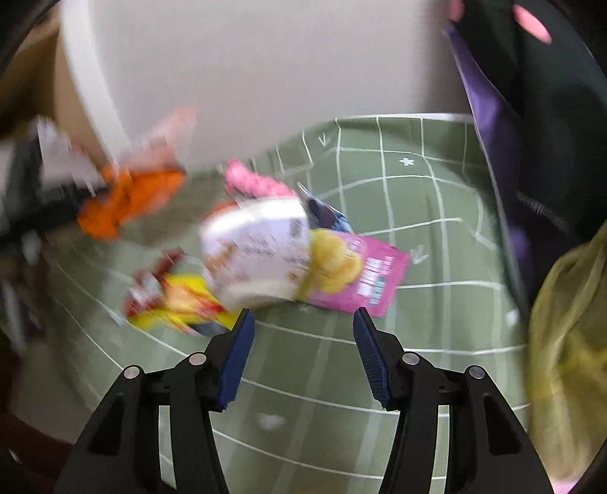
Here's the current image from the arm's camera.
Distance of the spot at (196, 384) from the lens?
I'd say 62 mm.
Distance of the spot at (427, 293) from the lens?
I'd say 156 mm.
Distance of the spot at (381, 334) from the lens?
I'd say 91 mm.
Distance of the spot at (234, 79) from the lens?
I'd say 235 mm.
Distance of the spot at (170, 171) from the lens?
I'd say 158 mm.
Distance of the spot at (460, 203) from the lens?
I'd say 163 mm.
